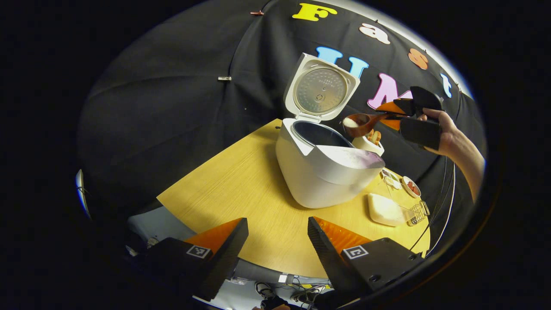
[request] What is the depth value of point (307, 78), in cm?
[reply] 34.8 cm.
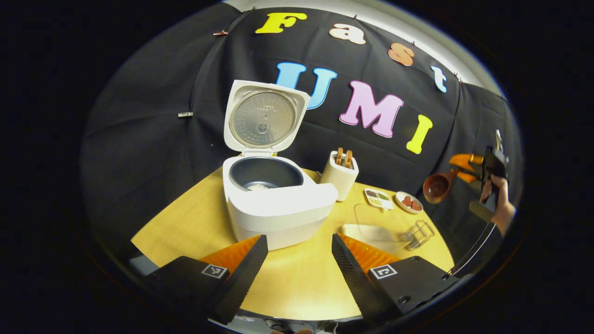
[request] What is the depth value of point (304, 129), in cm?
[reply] 75.0 cm.
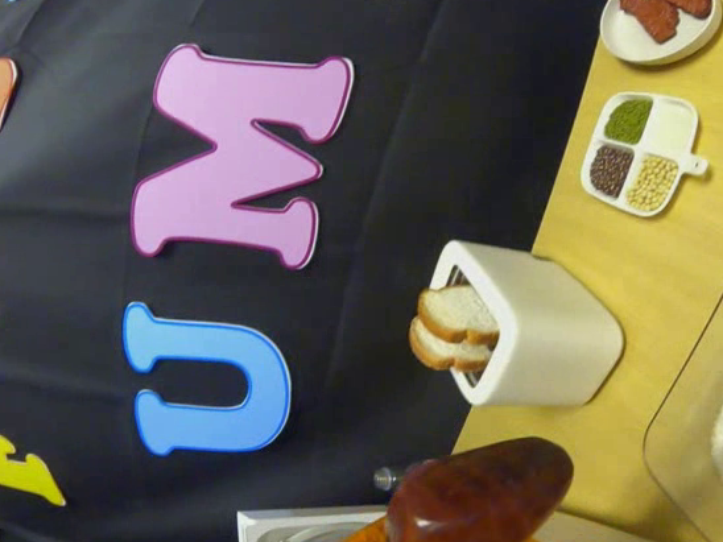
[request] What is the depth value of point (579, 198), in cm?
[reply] 51.0 cm.
